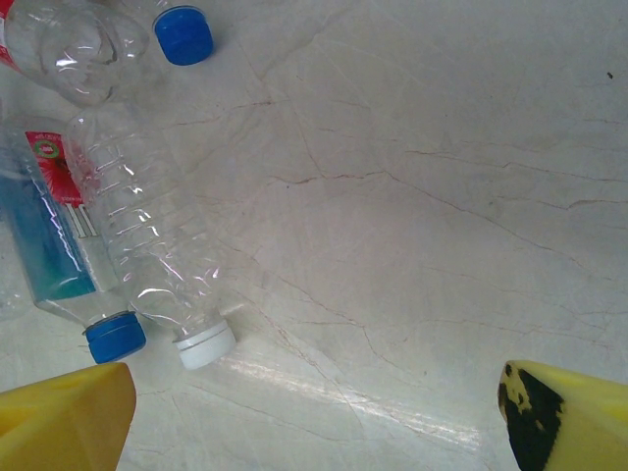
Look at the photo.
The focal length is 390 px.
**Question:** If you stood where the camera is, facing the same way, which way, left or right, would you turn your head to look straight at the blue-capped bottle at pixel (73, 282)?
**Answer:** left

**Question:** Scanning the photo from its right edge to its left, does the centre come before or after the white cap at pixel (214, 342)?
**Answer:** before

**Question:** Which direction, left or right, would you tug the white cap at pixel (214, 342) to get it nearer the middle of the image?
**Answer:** right

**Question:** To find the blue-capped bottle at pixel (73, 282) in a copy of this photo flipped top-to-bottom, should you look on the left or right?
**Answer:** left

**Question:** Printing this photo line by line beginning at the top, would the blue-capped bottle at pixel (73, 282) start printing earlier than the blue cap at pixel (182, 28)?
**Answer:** no

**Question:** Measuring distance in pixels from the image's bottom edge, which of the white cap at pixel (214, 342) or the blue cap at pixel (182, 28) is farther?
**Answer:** the blue cap

